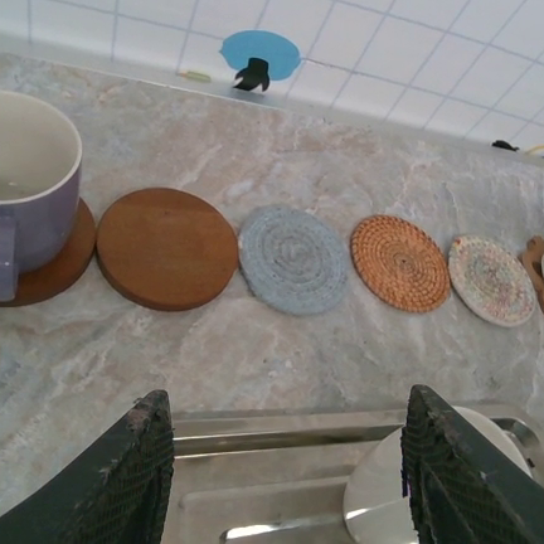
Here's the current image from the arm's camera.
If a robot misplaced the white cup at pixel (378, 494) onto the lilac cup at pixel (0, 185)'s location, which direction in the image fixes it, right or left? Right
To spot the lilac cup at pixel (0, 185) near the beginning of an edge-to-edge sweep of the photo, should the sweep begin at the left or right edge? Left
